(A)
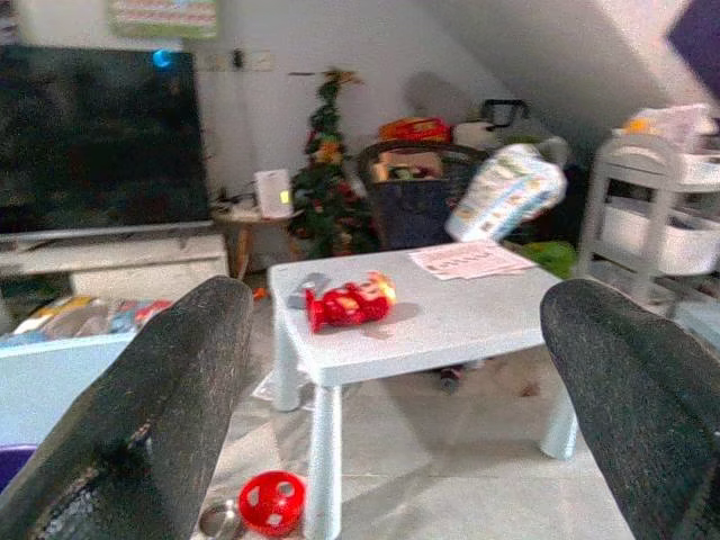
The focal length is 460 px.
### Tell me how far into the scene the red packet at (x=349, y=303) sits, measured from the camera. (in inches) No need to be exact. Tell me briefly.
35in from the camera.

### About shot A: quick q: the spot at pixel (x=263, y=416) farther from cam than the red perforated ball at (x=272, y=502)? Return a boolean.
true

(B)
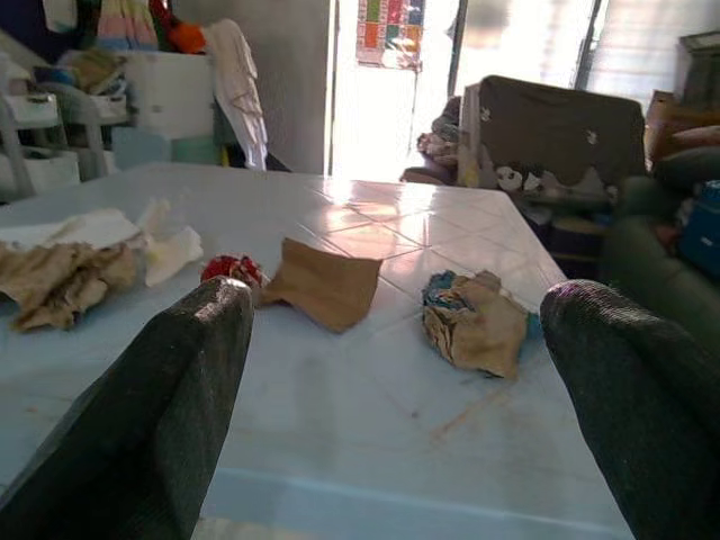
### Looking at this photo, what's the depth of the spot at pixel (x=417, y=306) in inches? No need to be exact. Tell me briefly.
It's roughly 17in from the lens.

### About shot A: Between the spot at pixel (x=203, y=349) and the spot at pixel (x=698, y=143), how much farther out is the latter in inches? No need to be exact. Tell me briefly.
Roughly 51in farther from the camera.

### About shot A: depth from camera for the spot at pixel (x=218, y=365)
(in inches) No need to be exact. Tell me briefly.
3in, roughly.

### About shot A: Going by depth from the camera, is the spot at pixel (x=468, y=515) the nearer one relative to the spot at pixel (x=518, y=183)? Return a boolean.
true

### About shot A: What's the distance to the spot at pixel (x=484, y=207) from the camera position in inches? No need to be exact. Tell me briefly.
Its depth is about 56in.

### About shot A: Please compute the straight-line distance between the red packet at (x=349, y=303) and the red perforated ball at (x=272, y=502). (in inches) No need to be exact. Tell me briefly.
It comes to 20in.

